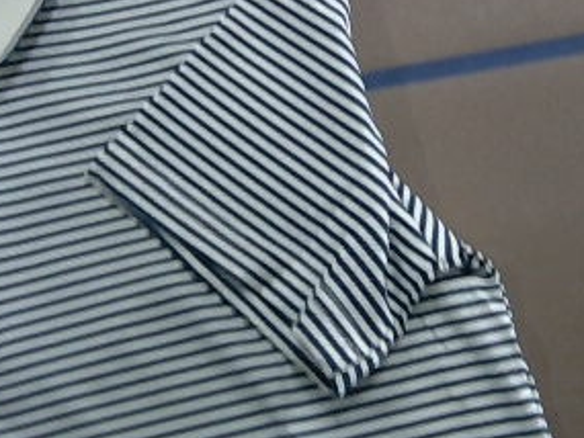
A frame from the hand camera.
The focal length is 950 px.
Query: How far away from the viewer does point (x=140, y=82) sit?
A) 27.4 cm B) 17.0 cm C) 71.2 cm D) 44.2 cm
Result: D
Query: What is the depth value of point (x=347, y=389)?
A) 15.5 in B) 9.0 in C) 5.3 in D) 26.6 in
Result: A
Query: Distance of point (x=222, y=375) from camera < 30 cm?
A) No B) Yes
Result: A
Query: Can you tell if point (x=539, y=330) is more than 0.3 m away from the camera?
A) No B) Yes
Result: B
